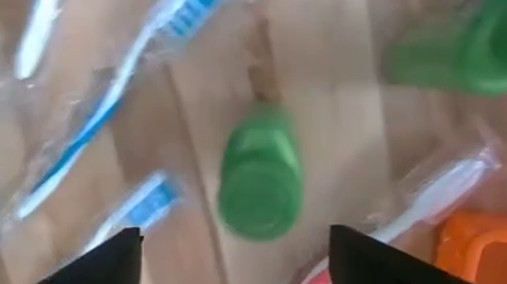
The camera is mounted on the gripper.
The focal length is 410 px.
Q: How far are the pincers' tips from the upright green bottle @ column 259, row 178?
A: 1.8 cm
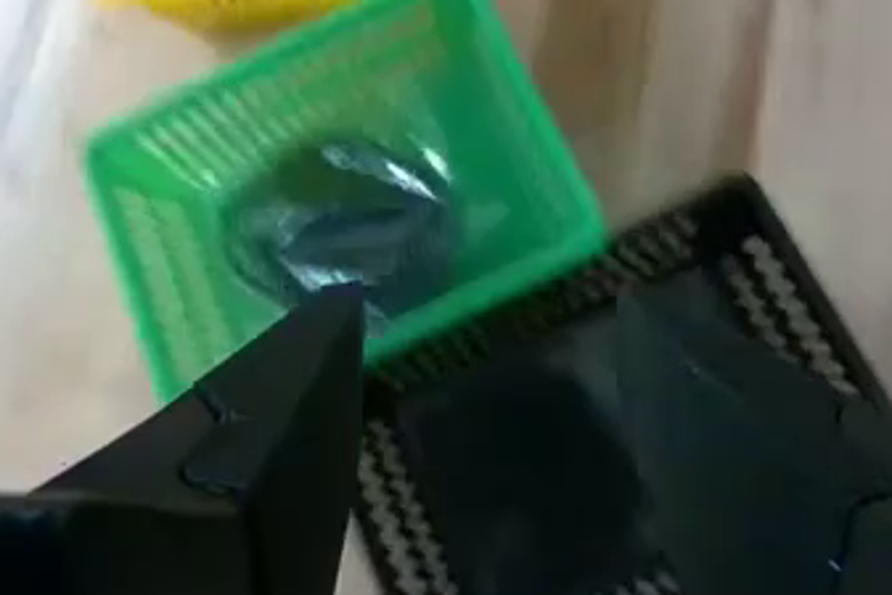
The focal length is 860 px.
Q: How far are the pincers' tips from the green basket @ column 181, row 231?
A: 24.1 cm
